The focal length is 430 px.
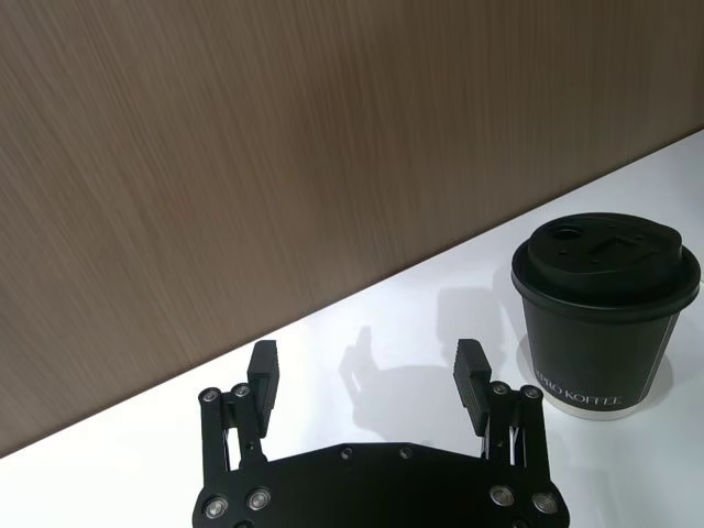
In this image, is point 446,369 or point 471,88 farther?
point 471,88

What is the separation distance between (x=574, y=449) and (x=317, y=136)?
28.6cm

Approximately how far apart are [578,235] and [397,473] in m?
0.19

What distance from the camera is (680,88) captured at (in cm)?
54.8

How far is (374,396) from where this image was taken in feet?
1.00

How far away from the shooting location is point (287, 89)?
33.5 centimetres

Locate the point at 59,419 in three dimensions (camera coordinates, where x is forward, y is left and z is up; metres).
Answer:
(0.354, 0.241, -0.127)

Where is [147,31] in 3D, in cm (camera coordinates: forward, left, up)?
(28.3, 13.4, 15.5)

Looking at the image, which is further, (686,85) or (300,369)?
(686,85)

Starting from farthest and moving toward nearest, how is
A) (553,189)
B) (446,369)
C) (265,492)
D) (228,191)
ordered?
1. (553,189)
2. (228,191)
3. (446,369)
4. (265,492)

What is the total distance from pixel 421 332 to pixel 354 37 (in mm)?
242

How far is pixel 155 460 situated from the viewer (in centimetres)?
28.5

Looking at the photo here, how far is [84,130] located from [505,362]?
331mm

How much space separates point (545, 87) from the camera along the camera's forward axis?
17.59 inches

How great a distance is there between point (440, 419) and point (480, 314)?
0.357 ft

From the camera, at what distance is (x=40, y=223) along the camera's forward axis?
299 mm

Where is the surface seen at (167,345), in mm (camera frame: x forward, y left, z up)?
(375, 159, -69)

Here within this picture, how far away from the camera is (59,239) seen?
308 mm

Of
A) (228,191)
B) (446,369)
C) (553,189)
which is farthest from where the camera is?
(553,189)

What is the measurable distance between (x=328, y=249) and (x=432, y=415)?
18.6cm

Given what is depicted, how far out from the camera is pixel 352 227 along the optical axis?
0.41 metres

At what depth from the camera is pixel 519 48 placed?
415mm

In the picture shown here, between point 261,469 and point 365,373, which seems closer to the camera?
point 261,469
